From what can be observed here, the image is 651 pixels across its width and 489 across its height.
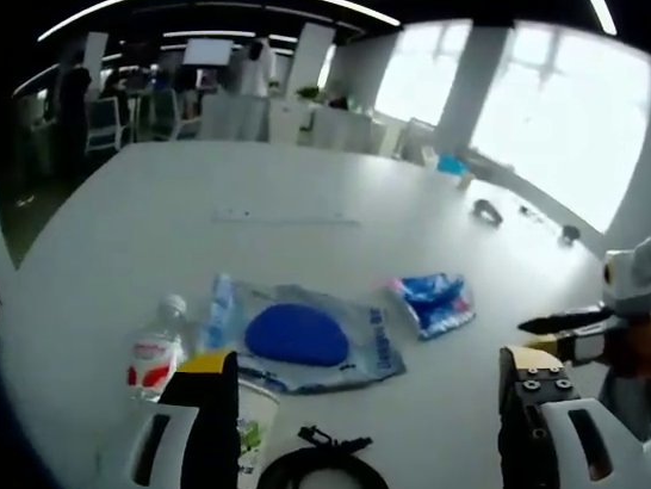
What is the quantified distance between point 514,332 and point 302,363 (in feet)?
1.142

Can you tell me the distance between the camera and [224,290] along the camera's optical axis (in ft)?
0.887

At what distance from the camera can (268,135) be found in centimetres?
147.3

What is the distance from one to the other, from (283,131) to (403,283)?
2.837 m

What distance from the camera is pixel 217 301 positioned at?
255 mm

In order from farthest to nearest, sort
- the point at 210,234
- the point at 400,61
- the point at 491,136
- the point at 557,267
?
the point at 400,61 > the point at 491,136 > the point at 557,267 > the point at 210,234

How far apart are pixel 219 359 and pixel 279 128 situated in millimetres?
3015

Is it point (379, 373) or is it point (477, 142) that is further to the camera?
point (477, 142)

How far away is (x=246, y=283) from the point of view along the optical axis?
295 millimetres

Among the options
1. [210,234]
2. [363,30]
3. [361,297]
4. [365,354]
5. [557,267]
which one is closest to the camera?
[365,354]

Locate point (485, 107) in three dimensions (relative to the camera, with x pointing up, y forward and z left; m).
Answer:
(1.495, 2.024, -1.661)

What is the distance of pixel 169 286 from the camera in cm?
28.2

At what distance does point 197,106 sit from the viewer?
1990 mm

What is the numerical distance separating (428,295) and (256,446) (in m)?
0.288

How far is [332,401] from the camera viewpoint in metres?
0.211

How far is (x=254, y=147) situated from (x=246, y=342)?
780 mm

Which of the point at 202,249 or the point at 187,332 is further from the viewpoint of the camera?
the point at 202,249

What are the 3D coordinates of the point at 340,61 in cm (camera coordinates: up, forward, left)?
(422.4, 474.8, -18.2)

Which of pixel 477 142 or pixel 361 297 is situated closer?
pixel 361 297

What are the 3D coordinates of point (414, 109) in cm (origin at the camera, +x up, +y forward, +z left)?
(194.0, 307.2, -120.1)

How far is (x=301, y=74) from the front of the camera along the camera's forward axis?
14.376 ft

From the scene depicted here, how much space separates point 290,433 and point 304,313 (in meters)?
0.138

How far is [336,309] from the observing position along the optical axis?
0.985 feet
